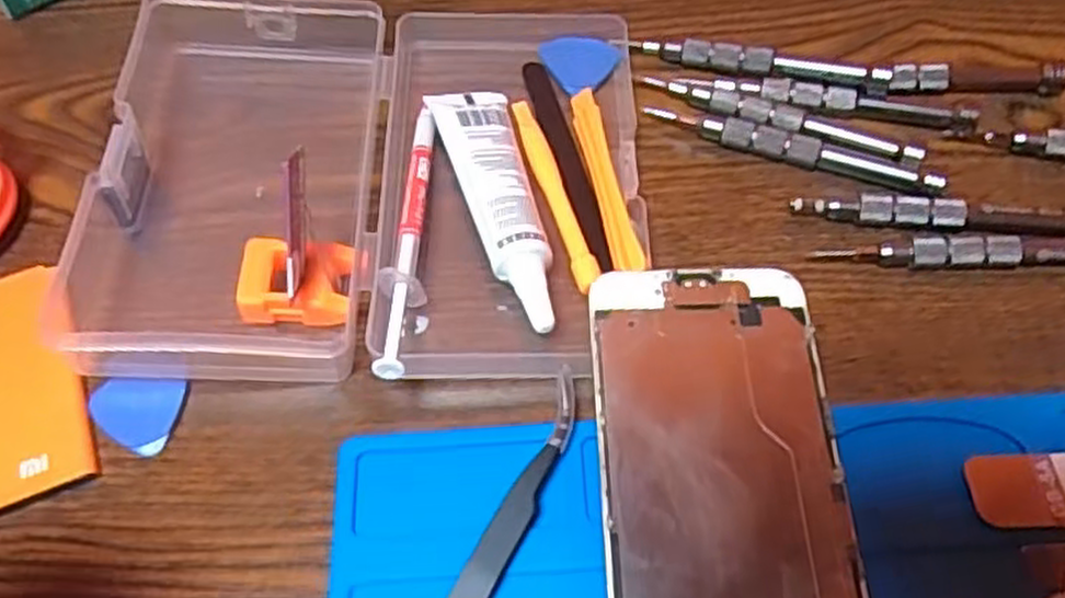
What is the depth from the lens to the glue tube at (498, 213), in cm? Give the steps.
Edge pixels: (455, 93), (551, 331)
Actual size across the view: about 8.4 cm
Size in the image = sqrt((551 - 455)^2 + (331 - 93)^2) = 257 px
Focal length: about 860 px
Depth = focal length * actual size / size in the image = 860 * 8.4 / 257 = 28.1 cm
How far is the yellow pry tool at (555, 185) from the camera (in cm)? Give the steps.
Edge pixels: (516, 101), (590, 287)
Actual size across the view: about 6.7 cm
Size in the image = sqrt((590 - 516)^2 + (287 - 101)^2) = 200 px
Depth = focal length * actual size / size in the image = 860 * 6.7 / 200 = 28.8 cm
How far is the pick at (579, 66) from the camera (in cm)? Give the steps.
Edge pixels: (537, 55), (622, 55)
Actual size across the view: about 3.2 cm
Size in the image = 622 - 537 = 85 px
Depth = focal length * actual size / size in the image = 860 * 3.2 / 85 = 32.4 cm
